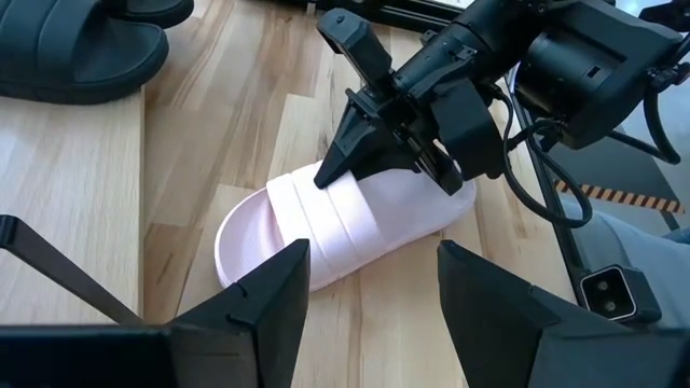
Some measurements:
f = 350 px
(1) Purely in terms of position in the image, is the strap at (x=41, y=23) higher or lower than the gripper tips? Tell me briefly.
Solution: The strap at (x=41, y=23) is higher in the image.
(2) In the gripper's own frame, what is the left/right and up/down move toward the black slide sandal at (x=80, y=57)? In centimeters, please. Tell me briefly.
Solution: Move the gripper 23.3 cm left and 6.6 cm up.
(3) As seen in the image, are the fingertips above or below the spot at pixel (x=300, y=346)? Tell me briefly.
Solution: In the image, the fingertips are above the spot at pixel (x=300, y=346).
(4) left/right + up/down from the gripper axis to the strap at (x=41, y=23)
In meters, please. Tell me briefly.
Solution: Move 0.256 m left and 0.092 m up.
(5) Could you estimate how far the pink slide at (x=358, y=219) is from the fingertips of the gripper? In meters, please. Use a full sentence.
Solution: Right now, the pink slide at (x=358, y=219) is 0.158 m from the gripper tips.
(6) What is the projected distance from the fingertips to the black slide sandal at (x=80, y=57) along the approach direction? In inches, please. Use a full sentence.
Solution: Depth-wise, along the approach, the black slide sandal at (x=80, y=57) lies in front of the fingers by 8.4 in.
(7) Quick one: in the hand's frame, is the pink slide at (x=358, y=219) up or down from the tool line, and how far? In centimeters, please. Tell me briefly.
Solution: It's 5.2 cm down.
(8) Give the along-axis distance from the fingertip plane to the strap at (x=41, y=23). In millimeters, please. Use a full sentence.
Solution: In the pointing direction, the distance still to close between the jaws and the strap at (x=41, y=23) is 211 mm.
